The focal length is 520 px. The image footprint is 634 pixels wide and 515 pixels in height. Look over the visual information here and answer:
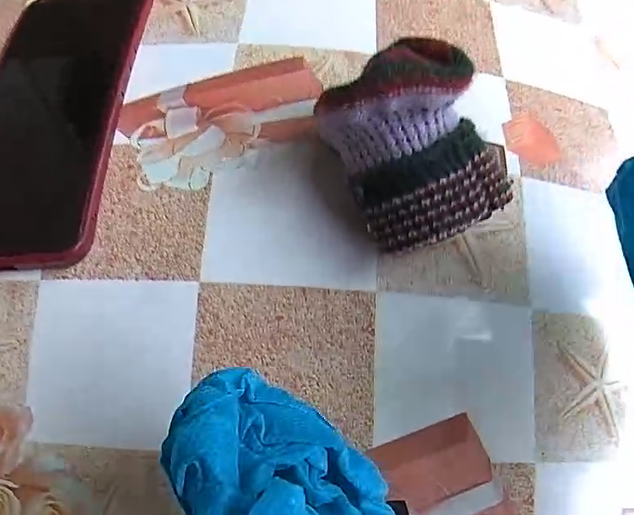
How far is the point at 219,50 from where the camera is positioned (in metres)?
0.258

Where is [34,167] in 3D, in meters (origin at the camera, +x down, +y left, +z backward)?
(-0.049, 0.130, -0.216)

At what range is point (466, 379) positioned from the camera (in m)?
0.206

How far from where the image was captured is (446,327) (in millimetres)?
214

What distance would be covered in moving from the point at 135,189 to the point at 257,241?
0.204 ft

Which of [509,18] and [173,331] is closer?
[173,331]

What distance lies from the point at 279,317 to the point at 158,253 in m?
0.059

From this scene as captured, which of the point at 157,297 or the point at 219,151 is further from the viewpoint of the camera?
the point at 219,151

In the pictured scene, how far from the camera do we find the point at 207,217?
222 mm

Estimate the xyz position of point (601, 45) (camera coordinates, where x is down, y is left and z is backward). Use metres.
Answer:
(-0.157, -0.185, -0.294)

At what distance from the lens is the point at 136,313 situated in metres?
0.205

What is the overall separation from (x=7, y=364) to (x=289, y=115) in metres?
0.171

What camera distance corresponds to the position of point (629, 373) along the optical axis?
0.213m

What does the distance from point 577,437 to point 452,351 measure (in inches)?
2.83

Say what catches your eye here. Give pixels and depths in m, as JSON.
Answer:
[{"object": "red-cased phone", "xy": [44, 126], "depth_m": 0.224}, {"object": "checkered table", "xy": [279, 311], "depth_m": 0.210}, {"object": "striped knitted hat", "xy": [414, 152], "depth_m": 0.192}, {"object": "crumpled blue cloth", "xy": [279, 488], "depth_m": 0.075}]

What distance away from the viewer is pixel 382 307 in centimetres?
21.4

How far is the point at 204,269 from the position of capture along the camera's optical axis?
214 mm

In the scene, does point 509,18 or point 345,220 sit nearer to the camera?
point 345,220
